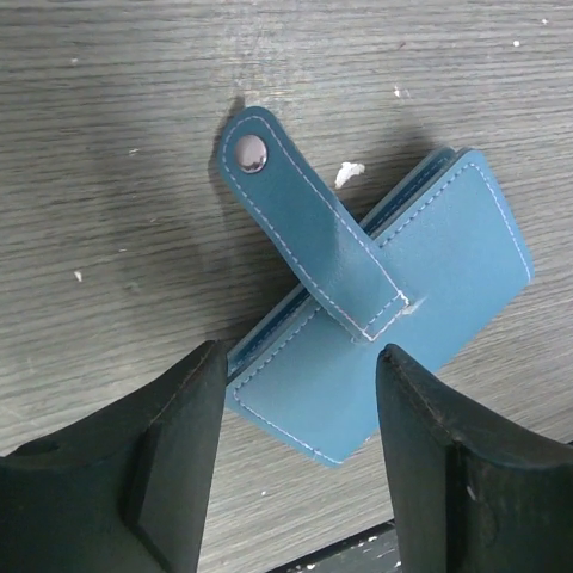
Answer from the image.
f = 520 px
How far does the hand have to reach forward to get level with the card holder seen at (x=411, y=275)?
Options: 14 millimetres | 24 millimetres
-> 24 millimetres
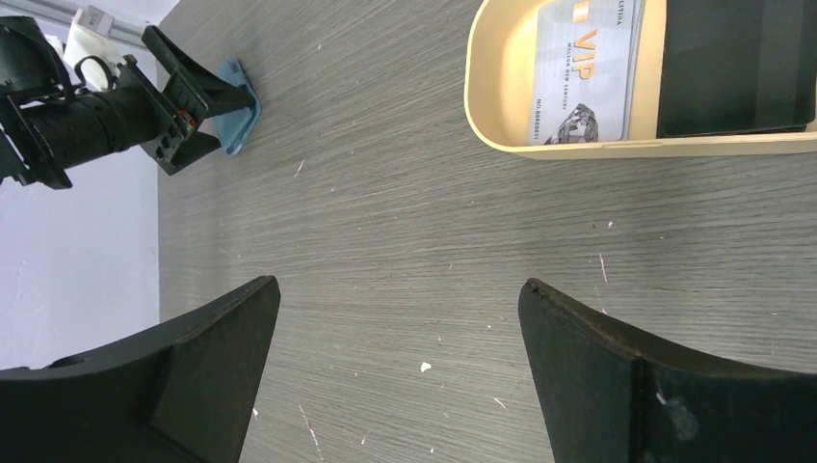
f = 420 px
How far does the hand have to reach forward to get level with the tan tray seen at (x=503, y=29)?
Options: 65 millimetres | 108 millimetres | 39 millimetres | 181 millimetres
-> 181 millimetres
